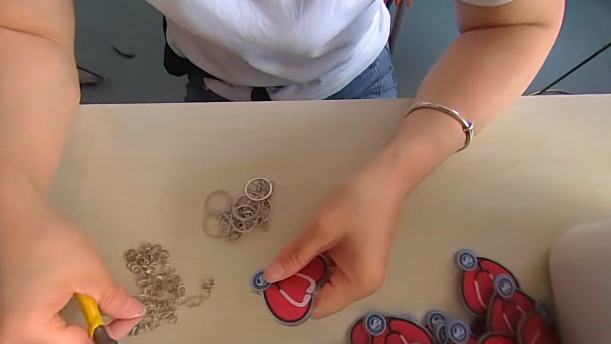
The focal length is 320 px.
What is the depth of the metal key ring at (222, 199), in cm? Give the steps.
Opposite edges: (203, 203), (232, 203)
Physical size ≈ 2.6 cm
Size in pixels = 232 − 203 = 29 px
Depth = focal length × physical size ÷ size in pixels = 320 × 2.6 ÷ 29 = 28.7 cm
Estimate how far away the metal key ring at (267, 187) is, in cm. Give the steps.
Opposite edges: (243, 188), (273, 188)
Physical size ≈ 2.7 cm
Size in pixels = 273 − 243 = 30 px
Depth = focal length × physical size ÷ size in pixels = 320 × 2.7 ÷ 30 = 28.8 cm
